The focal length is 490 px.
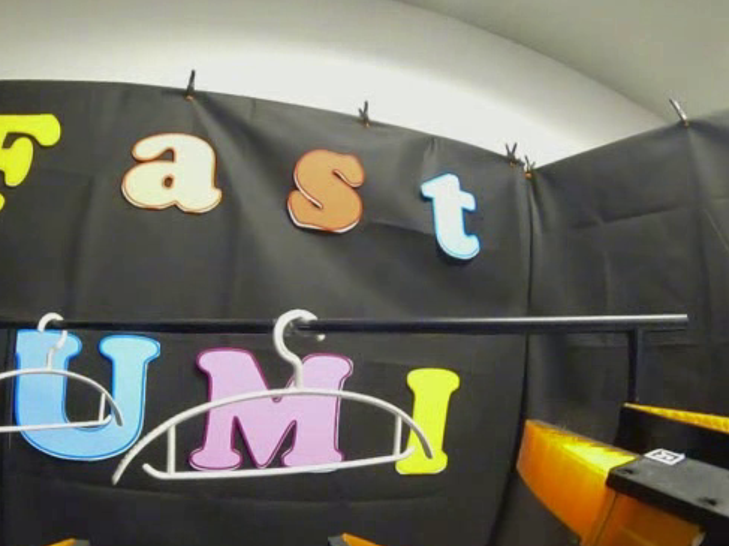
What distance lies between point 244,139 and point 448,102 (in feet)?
3.253

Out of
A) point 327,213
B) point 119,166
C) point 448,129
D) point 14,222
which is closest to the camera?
point 14,222

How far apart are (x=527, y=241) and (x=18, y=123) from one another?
145.7 centimetres

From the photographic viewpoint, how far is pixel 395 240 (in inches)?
49.17

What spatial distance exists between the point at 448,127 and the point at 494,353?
2.718ft

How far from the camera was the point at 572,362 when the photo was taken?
121.6 centimetres

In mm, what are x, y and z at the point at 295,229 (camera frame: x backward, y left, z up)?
(-1154, 163, 120)

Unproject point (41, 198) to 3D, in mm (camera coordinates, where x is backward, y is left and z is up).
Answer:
(-898, 713, 220)

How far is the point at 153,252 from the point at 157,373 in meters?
0.311

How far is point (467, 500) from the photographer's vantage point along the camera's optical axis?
44.59 inches

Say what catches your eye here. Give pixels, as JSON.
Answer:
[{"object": "black rail", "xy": [358, 326]}, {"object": "larger hanger", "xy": [276, 421]}, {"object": "smaller hanger", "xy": [24, 398]}]

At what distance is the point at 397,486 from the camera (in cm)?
105.2

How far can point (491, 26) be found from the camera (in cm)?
215.8

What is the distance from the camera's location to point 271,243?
3.663 feet

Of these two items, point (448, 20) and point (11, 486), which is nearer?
point (11, 486)

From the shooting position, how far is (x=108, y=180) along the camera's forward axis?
985 mm

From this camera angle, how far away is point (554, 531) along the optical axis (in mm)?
1029

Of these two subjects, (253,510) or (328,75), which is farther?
(328,75)
